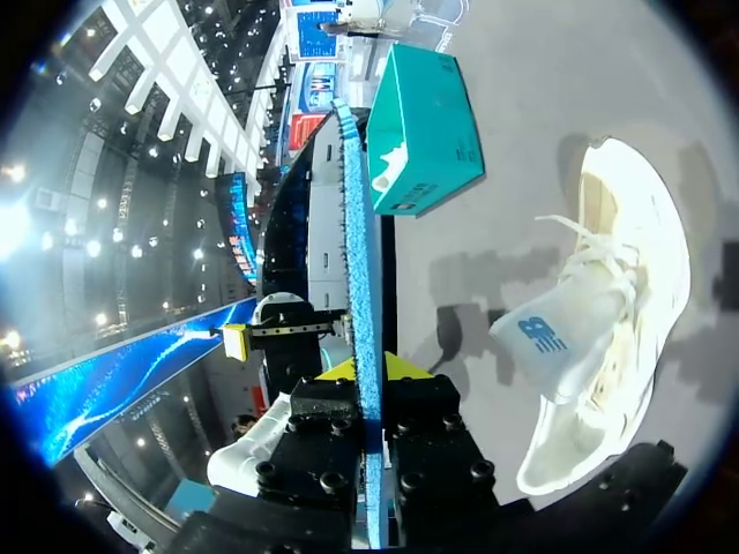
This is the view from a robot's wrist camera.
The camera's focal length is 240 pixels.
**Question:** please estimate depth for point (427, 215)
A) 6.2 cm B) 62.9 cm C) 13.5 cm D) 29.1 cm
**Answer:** B

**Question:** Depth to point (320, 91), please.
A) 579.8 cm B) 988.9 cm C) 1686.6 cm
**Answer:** A

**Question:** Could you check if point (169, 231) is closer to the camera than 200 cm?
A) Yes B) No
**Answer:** B

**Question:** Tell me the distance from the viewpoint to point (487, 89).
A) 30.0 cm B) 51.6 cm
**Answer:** A

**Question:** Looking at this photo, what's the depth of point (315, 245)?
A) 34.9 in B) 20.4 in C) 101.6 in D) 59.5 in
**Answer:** C

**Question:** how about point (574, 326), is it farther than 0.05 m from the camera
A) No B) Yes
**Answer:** B

